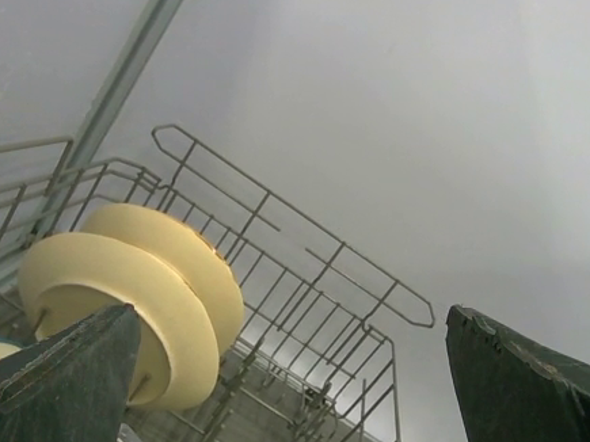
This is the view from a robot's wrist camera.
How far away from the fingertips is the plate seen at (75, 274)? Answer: 32.1 centimetres.
